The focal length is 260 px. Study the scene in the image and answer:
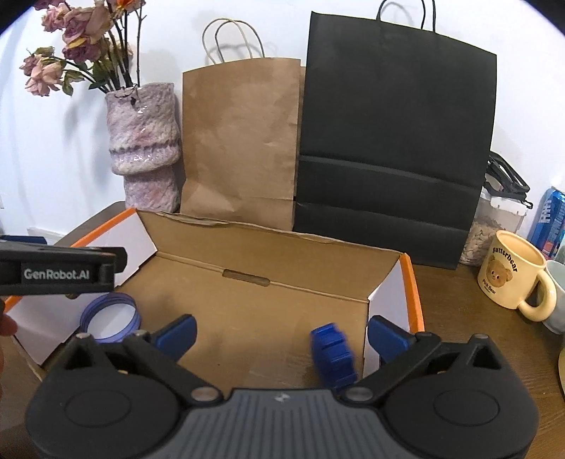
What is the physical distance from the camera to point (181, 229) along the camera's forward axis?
0.979ft

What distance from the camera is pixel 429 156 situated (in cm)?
27.4

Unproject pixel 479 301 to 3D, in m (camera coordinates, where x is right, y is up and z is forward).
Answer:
(0.261, -0.062, 0.276)

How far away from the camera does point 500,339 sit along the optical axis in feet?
0.713

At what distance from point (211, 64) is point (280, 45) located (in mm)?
126

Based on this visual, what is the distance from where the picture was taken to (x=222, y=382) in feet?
0.626

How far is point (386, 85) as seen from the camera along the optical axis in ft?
0.807

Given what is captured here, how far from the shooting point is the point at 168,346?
0.095m

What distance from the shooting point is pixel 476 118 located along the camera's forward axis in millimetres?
227

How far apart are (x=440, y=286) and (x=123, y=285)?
0.402 meters

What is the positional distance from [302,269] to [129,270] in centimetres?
21.0

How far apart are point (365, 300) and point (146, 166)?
37.2 cm

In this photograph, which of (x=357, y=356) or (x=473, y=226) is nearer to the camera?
(x=357, y=356)

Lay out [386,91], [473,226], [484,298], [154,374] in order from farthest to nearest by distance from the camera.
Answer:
[473,226] → [484,298] → [386,91] → [154,374]

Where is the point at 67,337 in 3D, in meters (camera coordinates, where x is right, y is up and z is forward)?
(-0.224, -0.085, 0.192)

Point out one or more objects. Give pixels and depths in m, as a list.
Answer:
- box (411, 282): 0.192 m

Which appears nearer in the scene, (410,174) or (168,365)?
(168,365)

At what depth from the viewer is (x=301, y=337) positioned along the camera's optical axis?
235 millimetres
